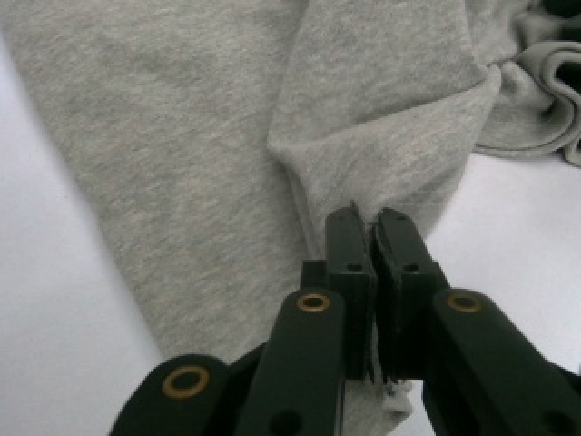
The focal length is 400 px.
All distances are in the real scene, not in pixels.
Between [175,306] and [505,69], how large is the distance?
0.164 m

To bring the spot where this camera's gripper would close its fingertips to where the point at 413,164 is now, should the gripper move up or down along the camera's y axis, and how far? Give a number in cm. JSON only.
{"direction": "up", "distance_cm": 2.3}

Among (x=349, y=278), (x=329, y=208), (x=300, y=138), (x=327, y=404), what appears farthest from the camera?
(x=300, y=138)

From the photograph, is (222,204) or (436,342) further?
(222,204)

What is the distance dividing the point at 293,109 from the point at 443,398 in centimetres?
10.4

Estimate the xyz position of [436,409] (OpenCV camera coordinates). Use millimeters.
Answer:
(27, 35, 70)

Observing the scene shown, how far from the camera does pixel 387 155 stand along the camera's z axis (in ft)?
0.366

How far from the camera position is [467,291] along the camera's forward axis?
71mm

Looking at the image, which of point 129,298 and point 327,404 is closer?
point 327,404

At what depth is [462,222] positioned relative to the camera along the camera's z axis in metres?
0.155

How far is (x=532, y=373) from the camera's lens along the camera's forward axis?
5.1cm

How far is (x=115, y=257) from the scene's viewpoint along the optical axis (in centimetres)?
13.2

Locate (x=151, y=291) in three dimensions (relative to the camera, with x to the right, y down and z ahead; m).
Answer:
(-0.044, 0.023, 0.129)

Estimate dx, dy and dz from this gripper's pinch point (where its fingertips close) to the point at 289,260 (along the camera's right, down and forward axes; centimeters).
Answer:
(-2.0, 0.6, 1.7)

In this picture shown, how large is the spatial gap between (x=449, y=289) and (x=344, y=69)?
9.5 cm

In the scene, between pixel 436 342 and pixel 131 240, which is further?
pixel 131 240

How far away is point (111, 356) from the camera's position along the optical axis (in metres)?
0.122

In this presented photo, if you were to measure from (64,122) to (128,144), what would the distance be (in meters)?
0.023

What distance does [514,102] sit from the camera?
0.164 meters

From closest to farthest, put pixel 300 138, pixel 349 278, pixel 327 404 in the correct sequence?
pixel 327 404
pixel 349 278
pixel 300 138

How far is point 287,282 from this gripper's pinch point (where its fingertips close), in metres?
0.028

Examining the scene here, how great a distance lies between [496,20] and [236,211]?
0.495 feet

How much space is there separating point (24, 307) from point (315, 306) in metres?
0.098

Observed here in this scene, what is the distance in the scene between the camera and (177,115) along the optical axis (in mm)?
144

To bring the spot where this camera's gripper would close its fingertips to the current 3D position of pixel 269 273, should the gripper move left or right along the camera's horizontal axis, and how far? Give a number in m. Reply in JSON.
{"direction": "left", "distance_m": 0.026}

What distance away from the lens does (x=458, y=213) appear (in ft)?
0.513

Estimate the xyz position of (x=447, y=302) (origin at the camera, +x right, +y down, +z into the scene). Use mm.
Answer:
(28, 15, 69)
